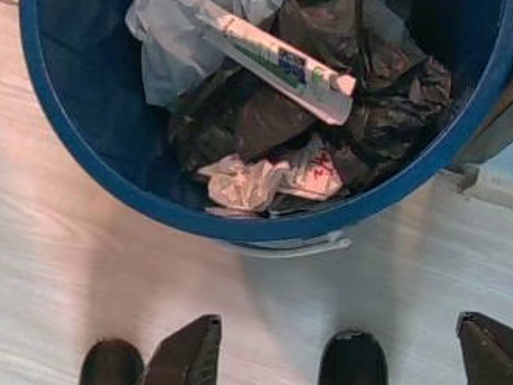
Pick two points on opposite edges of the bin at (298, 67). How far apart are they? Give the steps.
Physical span ≈ 27.4 cm
Endpoints: (28, 67), (509, 67)
Apparent span = 509 − 28 = 481 px
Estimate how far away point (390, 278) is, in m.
0.633
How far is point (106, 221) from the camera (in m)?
0.658
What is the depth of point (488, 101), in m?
0.334
